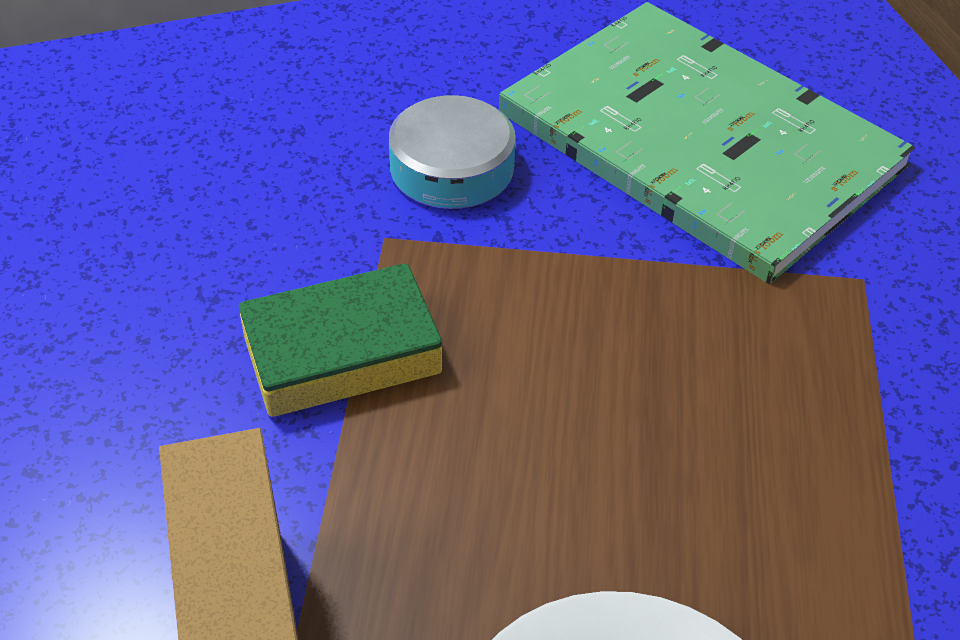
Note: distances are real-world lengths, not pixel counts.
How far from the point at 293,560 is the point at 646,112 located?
0.41 meters

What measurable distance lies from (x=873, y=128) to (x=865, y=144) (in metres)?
0.02

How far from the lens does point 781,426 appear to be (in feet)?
2.38

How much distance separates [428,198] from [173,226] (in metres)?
0.17

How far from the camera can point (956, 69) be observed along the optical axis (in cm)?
233.8

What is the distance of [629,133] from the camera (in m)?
0.87

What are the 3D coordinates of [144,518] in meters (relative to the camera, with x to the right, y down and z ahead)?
(-0.180, 0.106, 0.676)

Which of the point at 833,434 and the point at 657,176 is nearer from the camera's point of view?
the point at 833,434

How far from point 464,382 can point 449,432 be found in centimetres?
3.8

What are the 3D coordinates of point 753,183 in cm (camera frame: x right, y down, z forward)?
(18.2, -9.1, 83.9)

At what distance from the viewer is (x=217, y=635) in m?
0.53

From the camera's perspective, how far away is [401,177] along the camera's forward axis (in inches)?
32.97

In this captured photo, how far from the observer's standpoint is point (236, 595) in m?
0.54

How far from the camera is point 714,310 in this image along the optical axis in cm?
78.4

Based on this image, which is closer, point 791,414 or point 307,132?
point 791,414

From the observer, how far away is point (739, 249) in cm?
80.3
